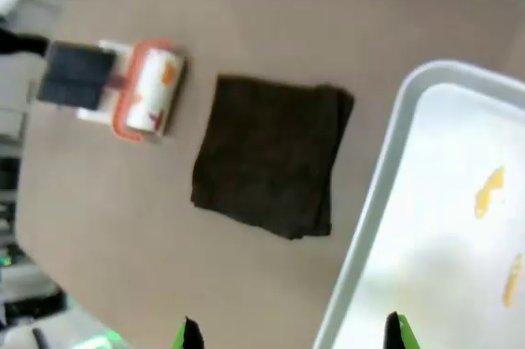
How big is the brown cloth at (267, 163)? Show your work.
Physical span ≈ 15.5 cm
Edges: (257, 225), (282, 84)
Span in the image = √((282 - 257)² + (225 - 84)²) = 143 px
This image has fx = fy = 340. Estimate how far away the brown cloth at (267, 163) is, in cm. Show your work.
Depth = focal length · physical span / span in the image = 340 · 15.5 / 143 = 36.9 cm
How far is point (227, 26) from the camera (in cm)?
38.2
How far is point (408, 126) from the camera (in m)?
0.30
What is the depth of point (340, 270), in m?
0.34
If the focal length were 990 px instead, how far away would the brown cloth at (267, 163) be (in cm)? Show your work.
Depth = focal length · physical span / span in the image = 990 · 15.5 / 143 = 107.3 cm
